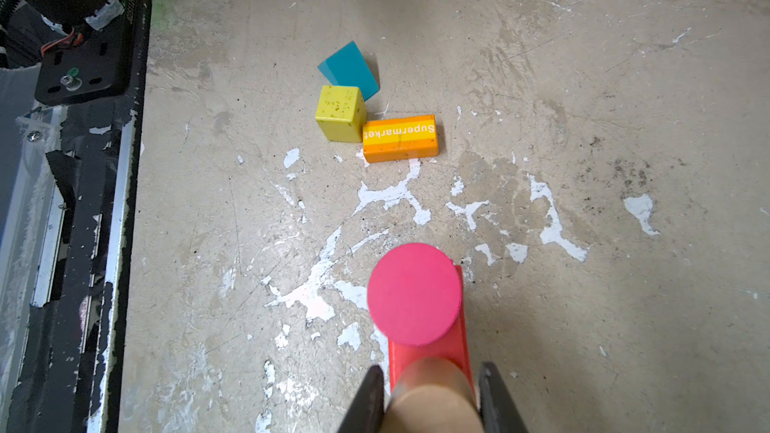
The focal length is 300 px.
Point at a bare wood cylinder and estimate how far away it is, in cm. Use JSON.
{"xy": [431, 428], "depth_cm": 7.3}
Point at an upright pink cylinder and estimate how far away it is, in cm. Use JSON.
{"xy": [414, 294], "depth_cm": 9.3}
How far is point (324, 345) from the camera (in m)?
0.201
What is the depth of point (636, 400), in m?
0.185
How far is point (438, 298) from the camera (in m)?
0.092
